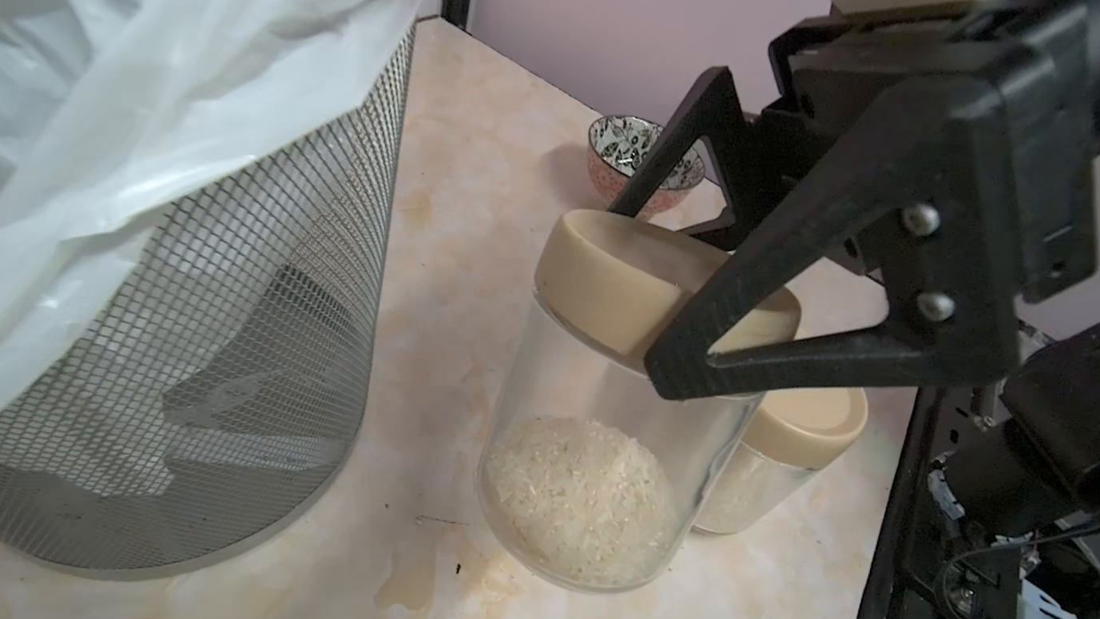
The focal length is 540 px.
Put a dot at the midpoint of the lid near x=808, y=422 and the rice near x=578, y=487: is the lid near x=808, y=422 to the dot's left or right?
right
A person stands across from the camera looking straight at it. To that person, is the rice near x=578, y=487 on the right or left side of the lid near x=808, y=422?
right
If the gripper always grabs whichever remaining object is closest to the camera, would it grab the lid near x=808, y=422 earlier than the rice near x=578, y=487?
no
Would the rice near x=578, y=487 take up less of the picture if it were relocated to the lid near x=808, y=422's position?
yes
